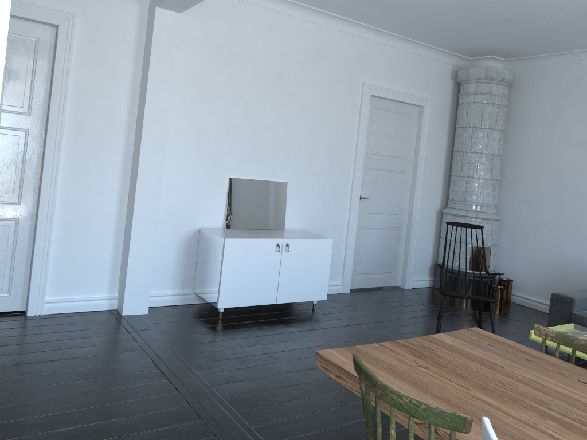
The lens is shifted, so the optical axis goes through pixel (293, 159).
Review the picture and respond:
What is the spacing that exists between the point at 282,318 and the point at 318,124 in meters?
2.10

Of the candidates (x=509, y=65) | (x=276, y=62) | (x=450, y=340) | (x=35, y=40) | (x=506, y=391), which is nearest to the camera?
(x=506, y=391)

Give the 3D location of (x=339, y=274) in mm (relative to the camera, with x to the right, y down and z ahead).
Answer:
(536, 1335, 5865)

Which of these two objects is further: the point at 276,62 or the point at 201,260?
the point at 276,62

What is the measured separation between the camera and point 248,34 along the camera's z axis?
5.04m

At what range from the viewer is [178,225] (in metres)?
4.74

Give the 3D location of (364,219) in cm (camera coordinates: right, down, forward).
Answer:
(86, 72, 611)

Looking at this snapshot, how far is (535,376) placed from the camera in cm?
199

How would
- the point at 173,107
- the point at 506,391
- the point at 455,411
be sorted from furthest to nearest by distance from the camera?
the point at 173,107 → the point at 506,391 → the point at 455,411

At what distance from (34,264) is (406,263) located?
430 cm

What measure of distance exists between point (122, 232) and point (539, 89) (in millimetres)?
5194

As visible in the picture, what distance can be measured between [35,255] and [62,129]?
1039 millimetres

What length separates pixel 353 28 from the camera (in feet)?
18.9

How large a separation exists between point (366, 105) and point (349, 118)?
280 mm

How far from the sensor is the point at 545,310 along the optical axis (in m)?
5.99

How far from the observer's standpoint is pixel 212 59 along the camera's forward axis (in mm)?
4841

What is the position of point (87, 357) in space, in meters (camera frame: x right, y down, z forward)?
(-1.38, 1.33, 3.40)

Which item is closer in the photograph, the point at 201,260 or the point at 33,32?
the point at 33,32

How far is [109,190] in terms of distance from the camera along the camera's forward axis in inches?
172

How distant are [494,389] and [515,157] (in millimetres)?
5242

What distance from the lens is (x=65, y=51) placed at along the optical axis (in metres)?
4.10

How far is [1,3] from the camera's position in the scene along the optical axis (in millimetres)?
1923

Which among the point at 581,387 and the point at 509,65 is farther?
the point at 509,65
